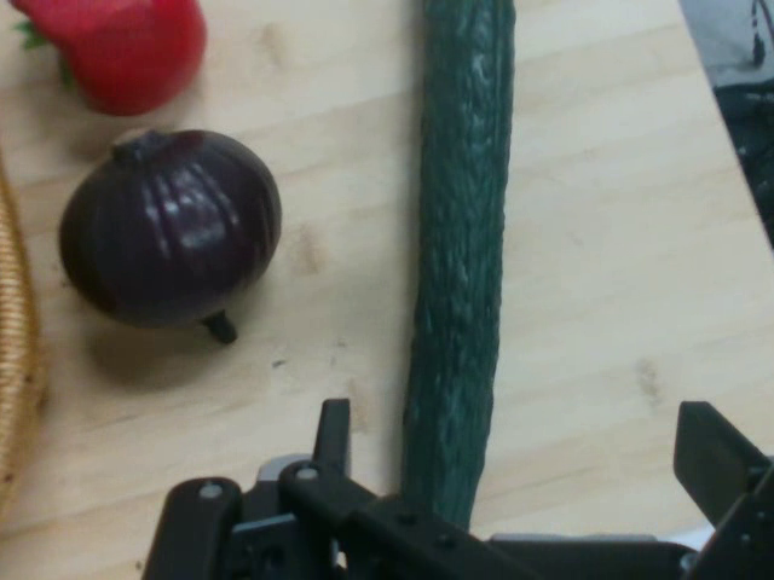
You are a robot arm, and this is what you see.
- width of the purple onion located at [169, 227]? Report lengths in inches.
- roughly 2.8 in
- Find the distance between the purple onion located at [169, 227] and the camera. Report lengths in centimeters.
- roughly 24.9 cm
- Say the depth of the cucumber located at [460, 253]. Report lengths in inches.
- roughly 11.1 in
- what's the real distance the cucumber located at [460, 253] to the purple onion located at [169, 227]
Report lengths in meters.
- roughly 0.108 m
